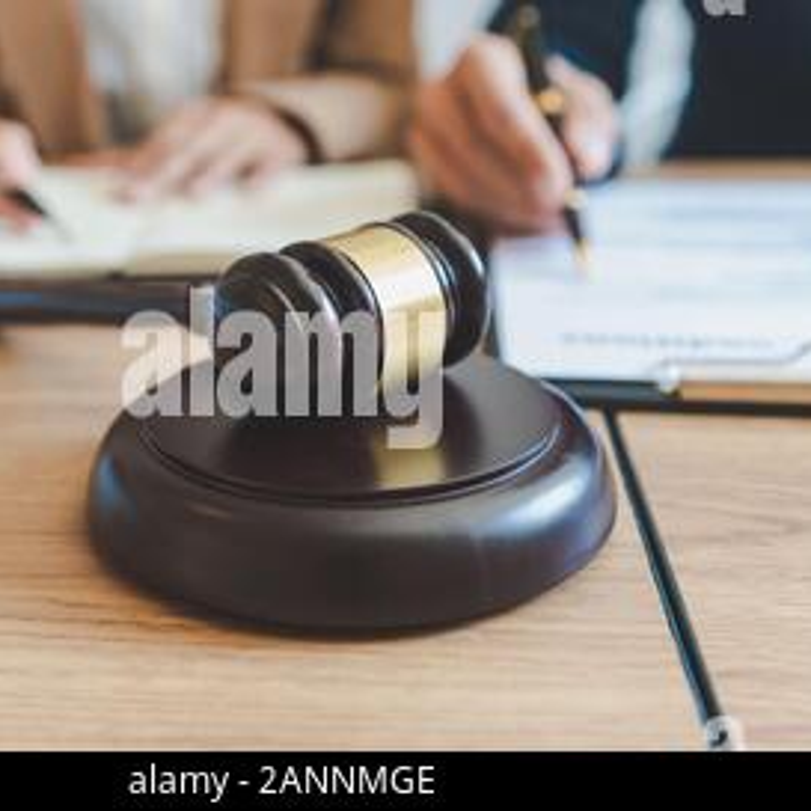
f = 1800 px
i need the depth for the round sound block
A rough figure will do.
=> 369 millimeters
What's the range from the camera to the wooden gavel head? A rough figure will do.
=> 387 millimeters
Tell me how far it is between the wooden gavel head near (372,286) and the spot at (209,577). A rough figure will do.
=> 72 millimeters
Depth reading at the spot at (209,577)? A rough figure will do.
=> 373 millimeters
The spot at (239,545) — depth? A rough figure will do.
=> 369 millimeters
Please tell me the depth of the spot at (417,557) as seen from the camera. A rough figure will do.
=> 366 millimeters
